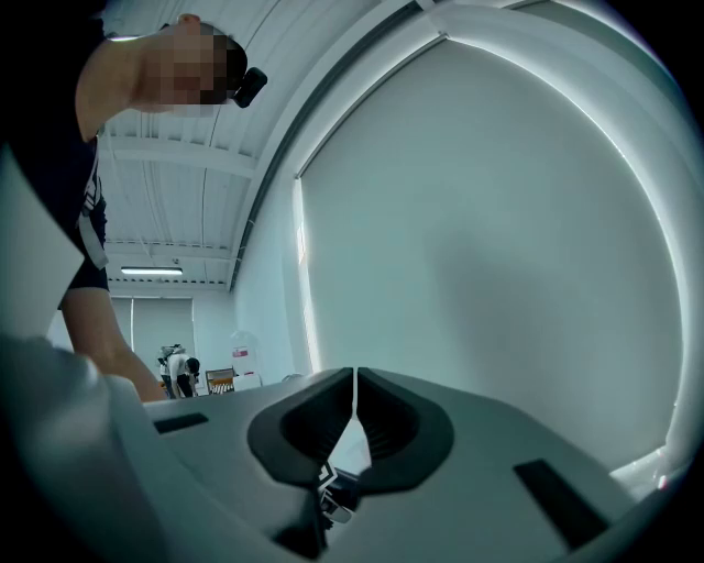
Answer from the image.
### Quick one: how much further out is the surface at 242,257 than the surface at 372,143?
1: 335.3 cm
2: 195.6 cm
2

